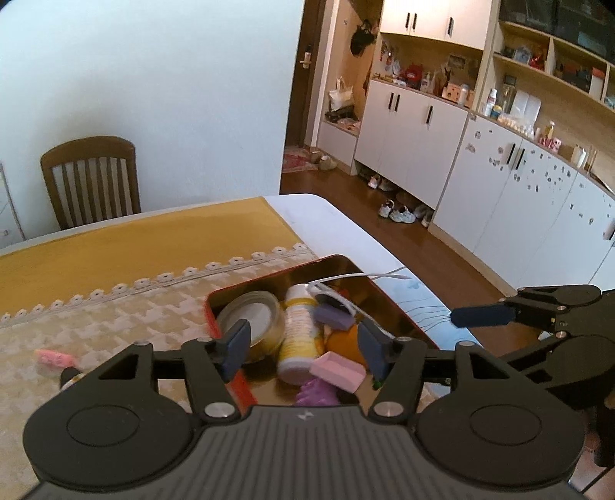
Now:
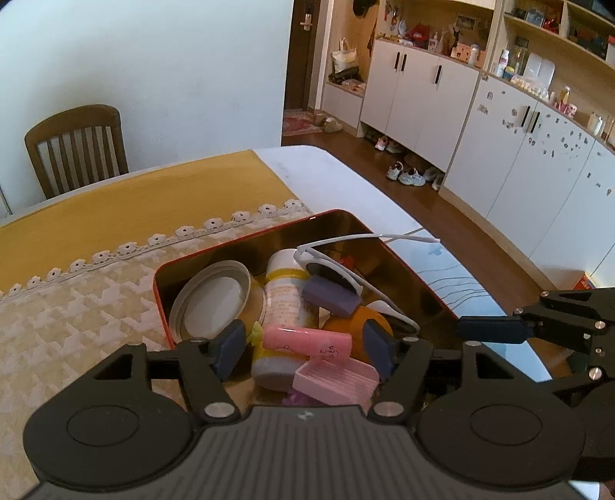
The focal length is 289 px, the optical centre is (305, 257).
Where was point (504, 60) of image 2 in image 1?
[492, 99]
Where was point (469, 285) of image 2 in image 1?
[441, 312]
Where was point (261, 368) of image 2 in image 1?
[284, 365]
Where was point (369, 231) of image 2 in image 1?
[360, 271]
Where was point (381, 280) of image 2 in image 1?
[369, 308]
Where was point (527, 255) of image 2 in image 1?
[513, 286]
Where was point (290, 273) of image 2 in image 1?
[303, 301]
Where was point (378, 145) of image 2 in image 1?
[370, 183]
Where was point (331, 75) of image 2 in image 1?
[327, 114]
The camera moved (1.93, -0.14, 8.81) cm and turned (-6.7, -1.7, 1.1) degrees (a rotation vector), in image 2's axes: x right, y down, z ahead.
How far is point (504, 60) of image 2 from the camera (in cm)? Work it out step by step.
Match in image 1: (492, 99)
Lens distortion: too large to triangulate
Depth ≈ 116.7 cm
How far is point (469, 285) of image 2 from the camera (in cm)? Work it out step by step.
Match in image 1: (441, 312)
Lens distortion: too large to triangulate
Depth ≈ 30.5 cm
